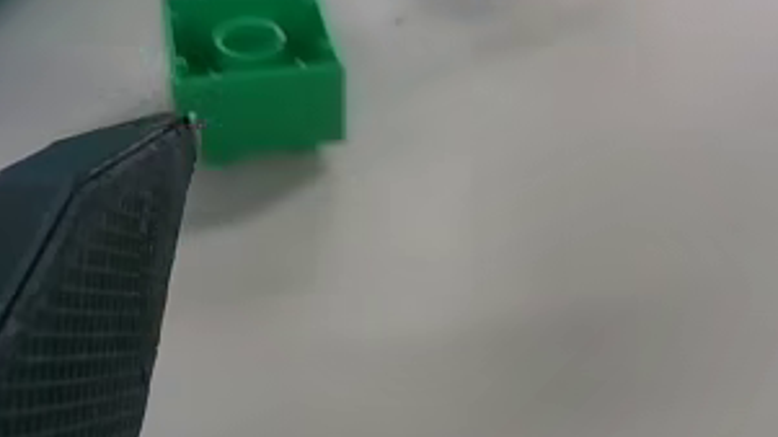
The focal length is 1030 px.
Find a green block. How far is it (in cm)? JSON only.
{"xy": [249, 50], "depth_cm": 20.6}
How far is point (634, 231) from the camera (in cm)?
19.2
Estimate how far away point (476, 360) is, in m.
0.166
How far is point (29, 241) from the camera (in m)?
0.069
